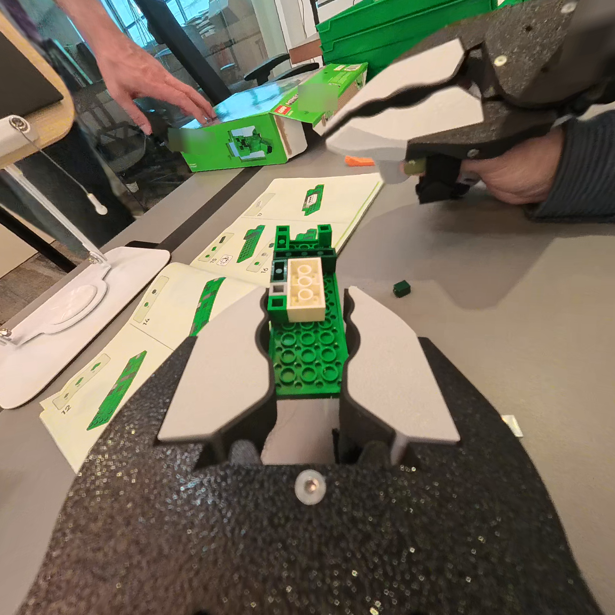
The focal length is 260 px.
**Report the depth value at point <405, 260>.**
Around 21.9 cm.

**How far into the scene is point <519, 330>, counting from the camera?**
I'd estimate 15.6 cm.

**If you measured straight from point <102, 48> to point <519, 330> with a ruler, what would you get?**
Approximately 63.0 cm.

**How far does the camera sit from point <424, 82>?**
It's 15.9 cm away.

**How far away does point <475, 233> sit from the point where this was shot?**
Estimated at 21.6 cm.

